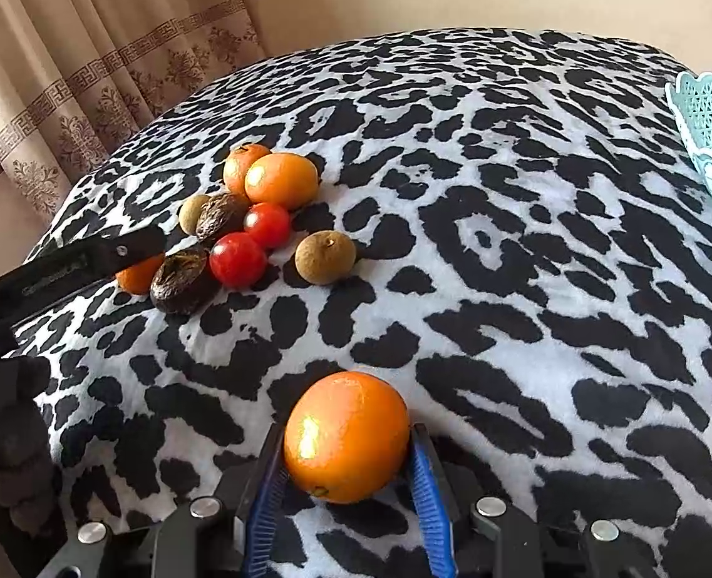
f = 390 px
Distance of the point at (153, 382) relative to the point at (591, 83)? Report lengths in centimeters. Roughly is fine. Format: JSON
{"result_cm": 41}

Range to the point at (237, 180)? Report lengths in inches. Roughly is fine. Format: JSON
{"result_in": 10}

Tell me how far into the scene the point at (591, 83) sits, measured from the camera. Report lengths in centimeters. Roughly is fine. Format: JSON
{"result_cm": 27}

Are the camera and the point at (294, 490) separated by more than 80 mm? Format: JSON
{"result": true}

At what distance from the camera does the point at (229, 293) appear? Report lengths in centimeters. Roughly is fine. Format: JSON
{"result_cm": 20}

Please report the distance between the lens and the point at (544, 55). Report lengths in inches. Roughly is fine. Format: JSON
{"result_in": 13}

